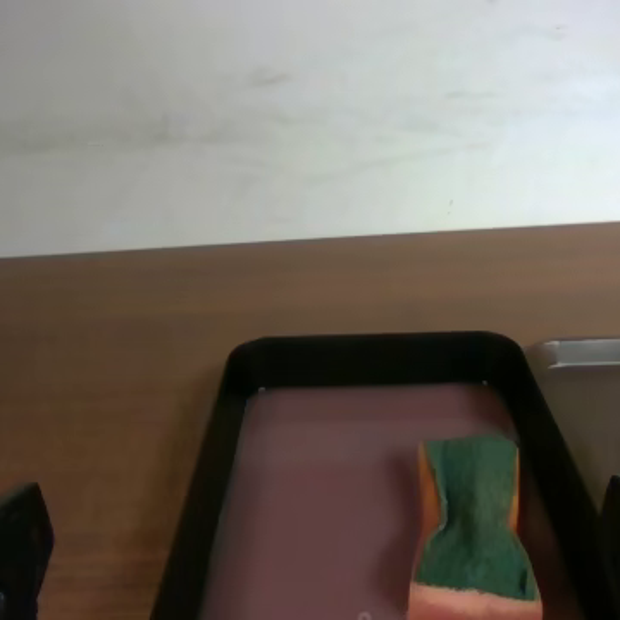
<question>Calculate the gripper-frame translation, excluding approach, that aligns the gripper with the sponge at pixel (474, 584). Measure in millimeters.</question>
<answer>Right: 62mm and down: 134mm</answer>
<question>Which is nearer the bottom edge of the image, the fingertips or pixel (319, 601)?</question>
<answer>Pixel (319, 601)</answer>
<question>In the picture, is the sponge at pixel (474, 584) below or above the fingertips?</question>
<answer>Below</answer>
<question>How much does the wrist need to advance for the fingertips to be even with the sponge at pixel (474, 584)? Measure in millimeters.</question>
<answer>About 89mm</answer>
